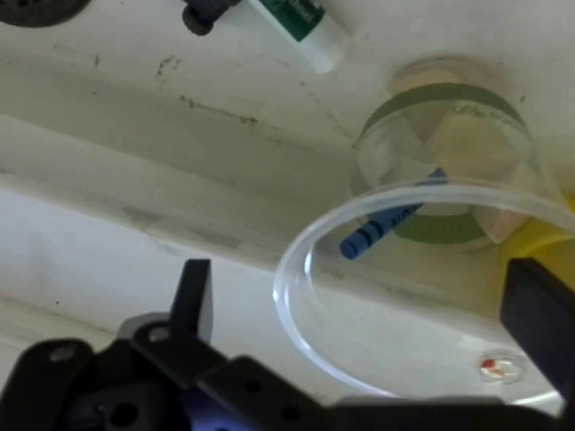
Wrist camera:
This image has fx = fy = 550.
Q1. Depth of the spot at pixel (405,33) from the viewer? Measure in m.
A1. Roughly 0.212m.

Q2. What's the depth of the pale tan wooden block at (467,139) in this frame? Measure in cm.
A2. Roughly 19.0cm.

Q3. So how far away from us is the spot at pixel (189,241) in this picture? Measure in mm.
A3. Roughly 211mm.

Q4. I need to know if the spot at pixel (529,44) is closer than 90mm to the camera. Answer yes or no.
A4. No.

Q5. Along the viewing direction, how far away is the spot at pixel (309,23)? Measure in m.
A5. Roughly 0.205m.

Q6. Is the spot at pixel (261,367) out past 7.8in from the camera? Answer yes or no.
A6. No.

